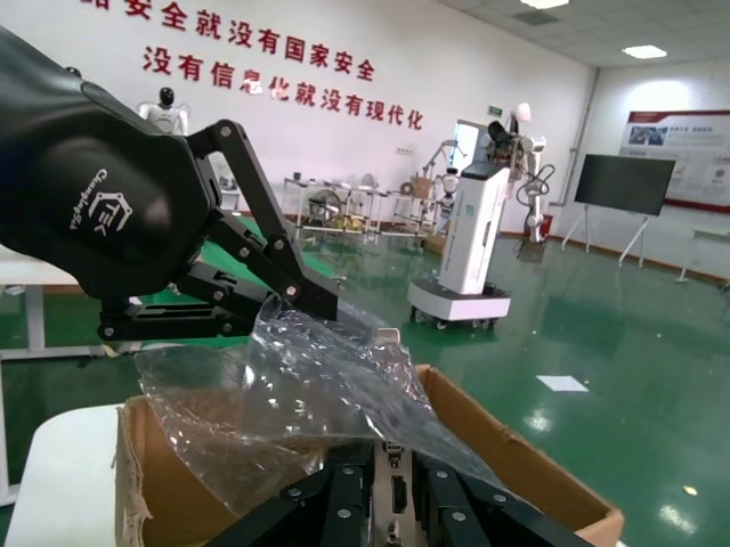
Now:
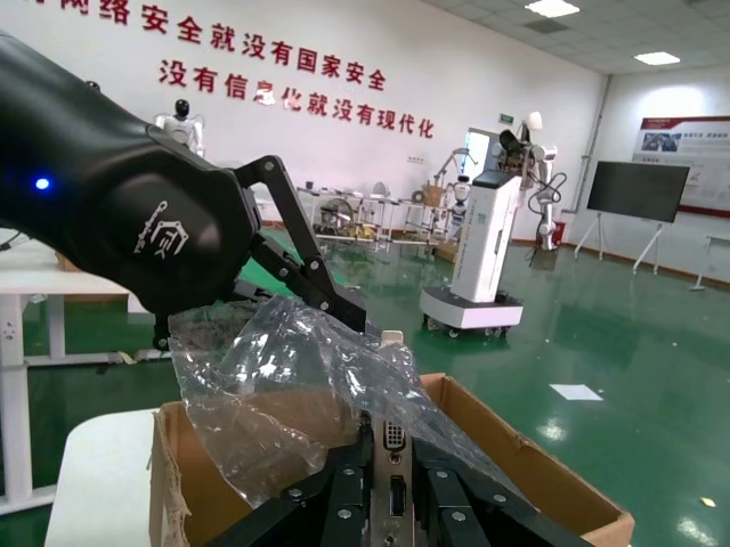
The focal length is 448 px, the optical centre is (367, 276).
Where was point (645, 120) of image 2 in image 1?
[632, 113]
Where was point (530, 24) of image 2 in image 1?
[520, 15]
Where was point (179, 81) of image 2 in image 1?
[164, 69]
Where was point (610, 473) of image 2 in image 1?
[595, 463]
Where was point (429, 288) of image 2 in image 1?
[417, 280]
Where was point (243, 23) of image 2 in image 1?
[229, 11]
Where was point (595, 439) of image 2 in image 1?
[581, 429]
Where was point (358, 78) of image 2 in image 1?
[347, 67]
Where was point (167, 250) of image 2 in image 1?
[108, 225]
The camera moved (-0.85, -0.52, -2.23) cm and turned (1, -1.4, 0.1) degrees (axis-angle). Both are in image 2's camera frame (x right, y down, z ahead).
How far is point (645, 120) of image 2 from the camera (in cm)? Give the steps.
In image 1: (632, 113)
Lens distortion: small
Corrected for the turn = (632, 113) rotated by (-1, 1.4, -0.1) degrees = (645, 119)
Disparity in y = 119 - 120 = -1 px, too small to triangulate
Depth by eye ≈ 741.4 cm
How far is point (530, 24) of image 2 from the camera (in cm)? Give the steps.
In image 1: (520, 15)
Lens distortion: small
Corrected for the turn = (520, 15) rotated by (-1, 1.4, -0.1) degrees = (530, 23)
Disparity in y = 23 - 24 = -1 px, too small to triangulate
Depth by eye ≈ 642.5 cm
